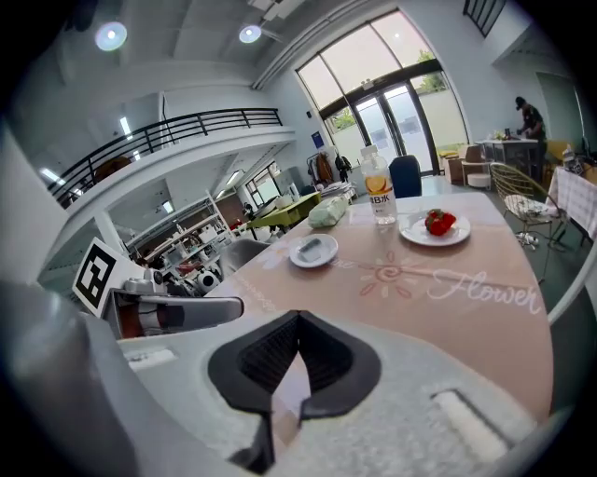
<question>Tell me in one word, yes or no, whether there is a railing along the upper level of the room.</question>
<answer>Yes</answer>
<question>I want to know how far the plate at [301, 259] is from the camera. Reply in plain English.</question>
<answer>35 centimeters, roughly.</answer>
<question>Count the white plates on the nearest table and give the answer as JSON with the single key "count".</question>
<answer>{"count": 2}</answer>
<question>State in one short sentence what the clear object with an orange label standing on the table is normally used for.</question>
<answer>It is a bottle, normally used for holding a drink.</answer>
